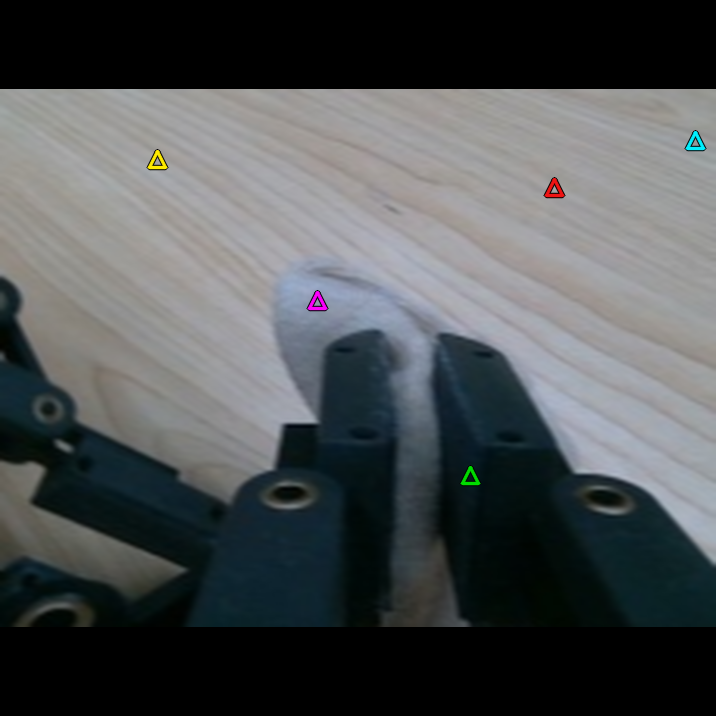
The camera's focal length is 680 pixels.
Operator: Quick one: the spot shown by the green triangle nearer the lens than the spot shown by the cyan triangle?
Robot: yes
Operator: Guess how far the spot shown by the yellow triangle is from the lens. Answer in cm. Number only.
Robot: 25.6
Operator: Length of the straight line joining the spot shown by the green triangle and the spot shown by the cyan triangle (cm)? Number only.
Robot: 22.1
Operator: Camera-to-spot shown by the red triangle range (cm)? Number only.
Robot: 23.4
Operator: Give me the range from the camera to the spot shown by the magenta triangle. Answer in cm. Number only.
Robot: 10.9
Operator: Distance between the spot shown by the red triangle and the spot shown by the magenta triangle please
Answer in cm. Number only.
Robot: 15.4
